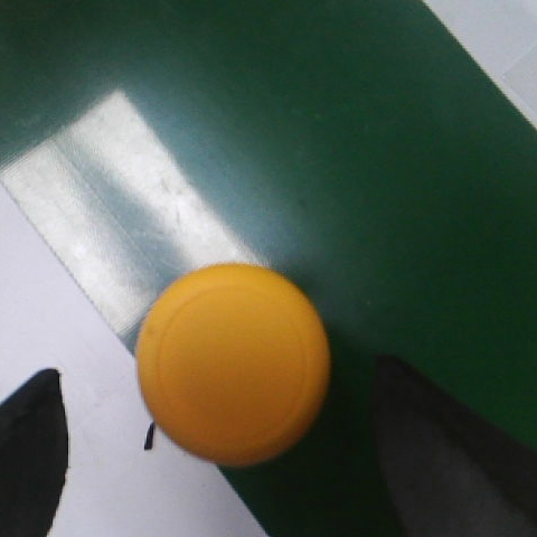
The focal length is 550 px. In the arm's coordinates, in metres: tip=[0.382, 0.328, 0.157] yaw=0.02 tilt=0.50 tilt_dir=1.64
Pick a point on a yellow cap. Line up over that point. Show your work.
Yellow cap: at (234, 363)
Where the gripper would land: (227, 406)
Offset right in the image ≈ 0.001 m
Offset up in the image ≈ 0.010 m
Image right, in the arm's axes = (cos(yaw), sin(yaw)) = (cos(0.02), sin(0.02)) = (1.000, 0.020)
Image up, in the arm's axes = (-sin(yaw), cos(yaw)) = (-0.020, 1.000)
Move = offset right · image right + offset up · image up = 0.001 · (1.000, 0.020) + 0.010 · (-0.020, 1.000) = (0.001, 0.010) m
Target = tip + move = (0.382, 0.328) + (0.001, 0.010) = (0.383, 0.338) m
Length of the move = √(0.001² + 0.010²) = 0.010 m
Already lined up (within 0.02 m)? 0.010 < 0.02, so yes
